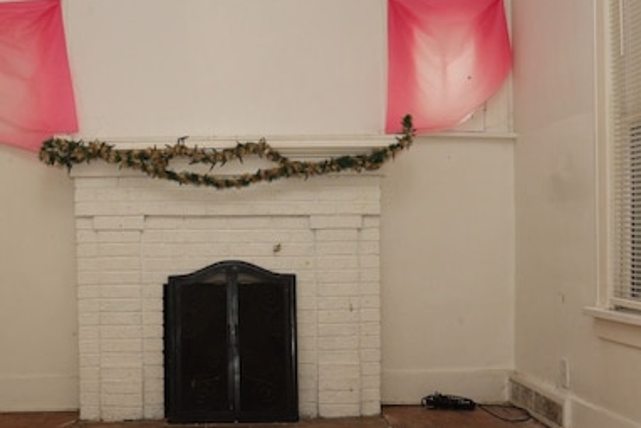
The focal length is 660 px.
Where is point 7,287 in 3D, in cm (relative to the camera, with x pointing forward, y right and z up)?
(452, -224, -53)

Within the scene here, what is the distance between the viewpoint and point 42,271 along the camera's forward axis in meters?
4.56

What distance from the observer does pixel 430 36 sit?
4.95m

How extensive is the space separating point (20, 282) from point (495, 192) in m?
3.51

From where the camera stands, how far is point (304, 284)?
4.58 m

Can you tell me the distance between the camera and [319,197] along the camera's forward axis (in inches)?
181

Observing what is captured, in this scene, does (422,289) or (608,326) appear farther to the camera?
(422,289)

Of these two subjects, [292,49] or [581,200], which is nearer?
[581,200]

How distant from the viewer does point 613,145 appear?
380cm

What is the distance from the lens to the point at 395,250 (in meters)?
4.92

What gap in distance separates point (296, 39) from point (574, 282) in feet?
8.14

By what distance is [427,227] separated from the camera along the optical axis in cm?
496

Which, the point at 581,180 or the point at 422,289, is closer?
the point at 581,180

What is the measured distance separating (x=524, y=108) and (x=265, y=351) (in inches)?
97.6

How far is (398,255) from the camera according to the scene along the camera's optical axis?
16.2 ft

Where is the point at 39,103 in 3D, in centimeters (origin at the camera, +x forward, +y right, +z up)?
(451, -197, 78)

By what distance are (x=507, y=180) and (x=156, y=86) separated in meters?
2.64

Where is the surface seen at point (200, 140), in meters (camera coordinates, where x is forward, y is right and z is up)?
(4.44, -0.81, 0.50)

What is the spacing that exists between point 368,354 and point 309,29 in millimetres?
2349

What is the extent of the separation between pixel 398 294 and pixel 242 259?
1201mm

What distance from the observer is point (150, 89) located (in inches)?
185
